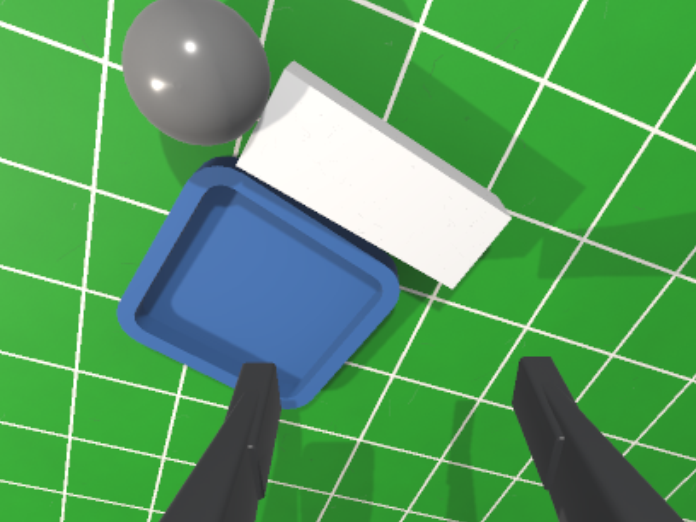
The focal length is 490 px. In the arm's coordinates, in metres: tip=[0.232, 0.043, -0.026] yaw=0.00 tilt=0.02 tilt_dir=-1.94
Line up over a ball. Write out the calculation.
Ball: at (195, 69)
Going straight down, the gripper lands at: (389, 286)
Error right in the picture ≈ -0.055 m
Error up in the picture ≈ 0.087 m
Picture right, in the arm's axes = (cos(yaw), sin(yaw)) = (cos(0.00), sin(0.00)) = (1.000, 0.000)
Picture up, in the arm's axes = (-sin(yaw), cos(yaw)) = (0.000, 1.000)
Move = error right · picture right + error up · picture up = -0.055 · (1.000, 0.000) + 0.087 · (0.000, 1.000) = (-0.055, 0.087) m
Goal = tip + move = (0.232, 0.043) + (-0.055, 0.087) = (0.177, 0.130) m
Length of the move = √((-0.055)² + 0.087²) = 0.103 m
Already lined up (within 0.02 m)? 0.103 ≥ 0.02, so no
